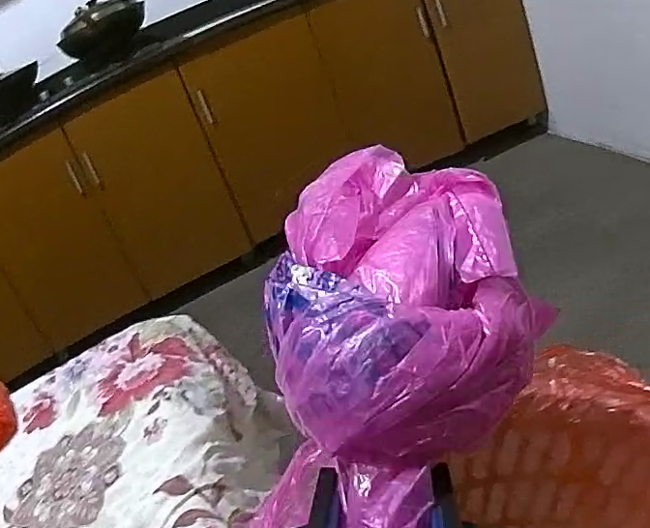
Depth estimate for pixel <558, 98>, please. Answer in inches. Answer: The camera is 77.2 inches from pixel <558, 98>.
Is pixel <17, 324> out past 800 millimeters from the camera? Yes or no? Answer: yes
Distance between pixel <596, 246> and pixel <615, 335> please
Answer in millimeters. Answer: Approximately 360 millimeters.
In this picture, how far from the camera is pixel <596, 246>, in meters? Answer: Roughly 1.373 meters from the viewpoint.
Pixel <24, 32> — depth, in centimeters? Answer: The depth is 193.3 centimeters.
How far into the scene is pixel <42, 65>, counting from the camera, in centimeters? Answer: 199.8 centimeters from the camera.
